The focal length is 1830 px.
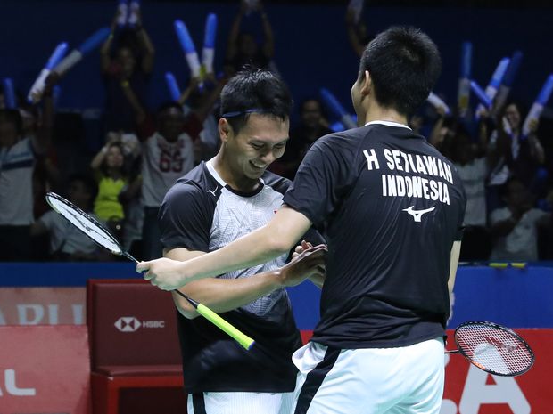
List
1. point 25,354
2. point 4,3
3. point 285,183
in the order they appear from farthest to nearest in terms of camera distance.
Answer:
point 4,3
point 25,354
point 285,183

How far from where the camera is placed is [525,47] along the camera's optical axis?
22.9m

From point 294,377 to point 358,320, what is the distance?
99cm

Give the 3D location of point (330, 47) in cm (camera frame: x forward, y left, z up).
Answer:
(2238, -66, 195)

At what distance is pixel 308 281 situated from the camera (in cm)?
1133

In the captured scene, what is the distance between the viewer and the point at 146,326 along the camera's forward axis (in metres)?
11.3

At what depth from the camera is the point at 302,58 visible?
2231 cm

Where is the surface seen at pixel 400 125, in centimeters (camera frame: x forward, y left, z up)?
(555, -38, 25)

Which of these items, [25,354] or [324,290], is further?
[25,354]

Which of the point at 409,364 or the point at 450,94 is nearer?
the point at 409,364

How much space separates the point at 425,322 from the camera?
550 cm

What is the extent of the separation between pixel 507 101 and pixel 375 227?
582 inches

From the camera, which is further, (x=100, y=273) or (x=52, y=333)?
(x=100, y=273)

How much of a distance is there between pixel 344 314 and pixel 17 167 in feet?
36.3

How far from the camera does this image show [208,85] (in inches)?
696

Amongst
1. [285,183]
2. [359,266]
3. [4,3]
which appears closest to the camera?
[359,266]

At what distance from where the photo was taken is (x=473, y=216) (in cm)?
1743

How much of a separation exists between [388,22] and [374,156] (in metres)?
16.6

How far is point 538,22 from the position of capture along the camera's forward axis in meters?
22.9

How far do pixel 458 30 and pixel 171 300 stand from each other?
39.0ft

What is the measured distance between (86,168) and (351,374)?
42.3 ft

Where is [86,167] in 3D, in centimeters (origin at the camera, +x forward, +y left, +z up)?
(1806, 187, 39)

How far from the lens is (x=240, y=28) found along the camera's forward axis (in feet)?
70.3
